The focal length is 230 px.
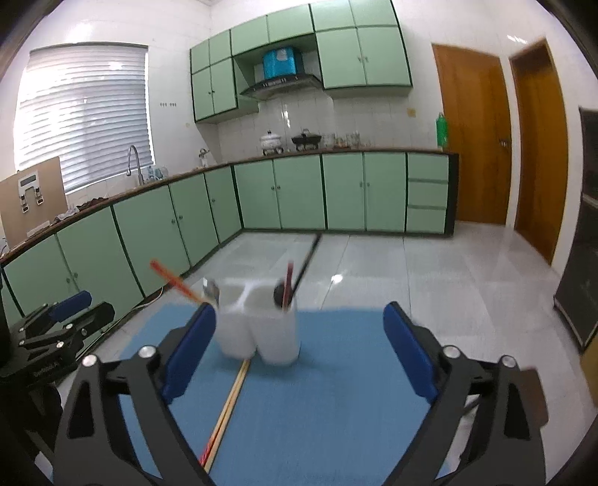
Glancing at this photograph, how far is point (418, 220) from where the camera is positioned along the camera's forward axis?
179.9cm

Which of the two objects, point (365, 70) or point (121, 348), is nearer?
point (121, 348)

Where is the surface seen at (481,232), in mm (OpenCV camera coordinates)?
(1852, -122, 1803)

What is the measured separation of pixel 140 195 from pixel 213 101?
1473mm

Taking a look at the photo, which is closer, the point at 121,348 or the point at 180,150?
the point at 121,348

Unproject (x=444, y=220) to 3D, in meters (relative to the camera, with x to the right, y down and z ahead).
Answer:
(1.255, -0.205, 1.706)

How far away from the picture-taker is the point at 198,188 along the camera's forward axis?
5.799 ft

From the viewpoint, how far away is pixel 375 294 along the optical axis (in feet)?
4.152

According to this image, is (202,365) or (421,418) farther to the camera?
(202,365)

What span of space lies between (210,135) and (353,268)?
91.72 inches

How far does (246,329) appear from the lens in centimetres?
32.3

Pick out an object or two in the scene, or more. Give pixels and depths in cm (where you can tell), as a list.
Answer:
- white two-compartment utensil holder [258, 321]: 29.7 cm
- red chopstick [287, 283]
- black chopstick [305, 265]
- blue mat [318, 392]: 28.3 cm

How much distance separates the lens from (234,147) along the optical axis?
8.679 feet

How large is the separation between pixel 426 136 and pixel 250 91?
182.7 centimetres

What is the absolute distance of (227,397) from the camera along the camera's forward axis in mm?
277

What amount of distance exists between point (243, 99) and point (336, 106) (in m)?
0.989

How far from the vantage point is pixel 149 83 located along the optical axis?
1492 millimetres

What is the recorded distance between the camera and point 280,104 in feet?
7.353
